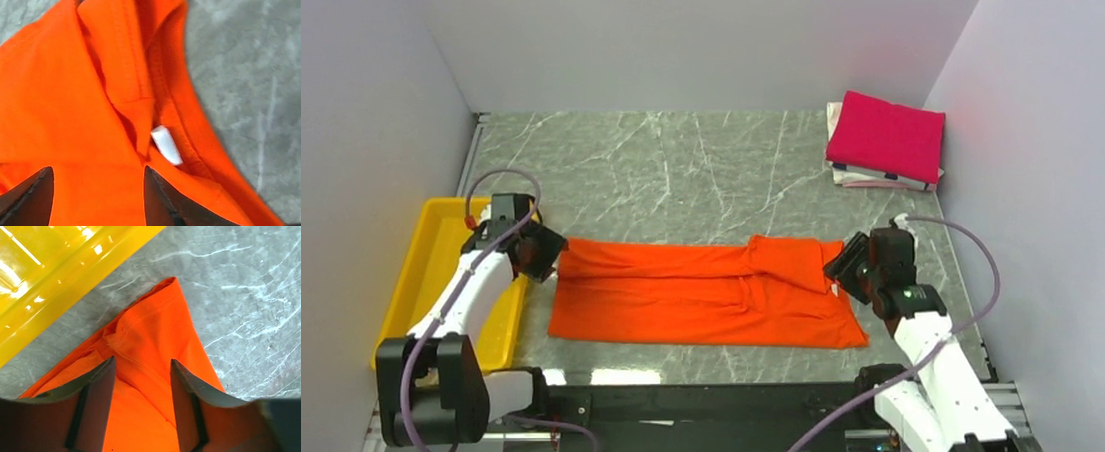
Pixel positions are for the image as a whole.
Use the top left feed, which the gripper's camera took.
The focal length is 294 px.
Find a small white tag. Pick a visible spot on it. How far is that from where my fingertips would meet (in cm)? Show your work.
Where the fingertips would meet: pixel (97, 174), depth ≈ 14.9 cm
Small white tag: pixel (166, 145), depth ≈ 19.3 cm
Forward = object depth − fingertip depth = 19.3 − 14.9 = 4.4 cm
Right of the fingertips ≈ 4.4 cm
Down from the fingertips ≈ -1.4 cm
Total distance = √(forward² + right² + down²) = √(4.4² + 4.4² + (-1.4)²) = 6.4 cm
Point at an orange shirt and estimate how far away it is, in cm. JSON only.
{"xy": [50, 132], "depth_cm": 23.0}
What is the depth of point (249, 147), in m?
0.19
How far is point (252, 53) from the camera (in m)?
0.18
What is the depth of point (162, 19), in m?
0.18
